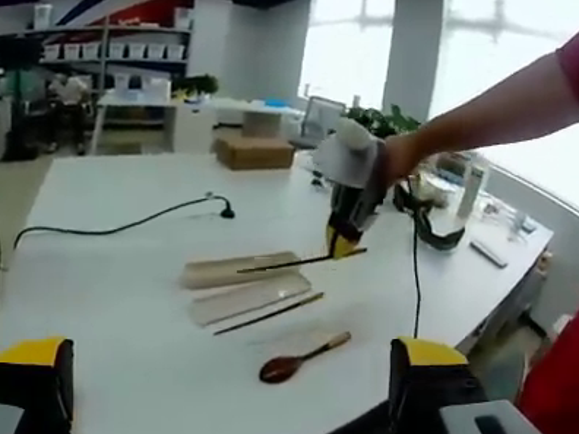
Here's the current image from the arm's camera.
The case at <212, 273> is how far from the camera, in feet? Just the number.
1.8
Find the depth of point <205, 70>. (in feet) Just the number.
18.4
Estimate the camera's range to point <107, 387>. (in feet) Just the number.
1.0
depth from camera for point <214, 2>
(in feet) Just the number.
16.8
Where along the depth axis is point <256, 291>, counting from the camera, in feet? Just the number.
1.9
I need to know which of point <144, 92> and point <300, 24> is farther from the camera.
point <300, 24>
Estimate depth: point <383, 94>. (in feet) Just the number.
10.6
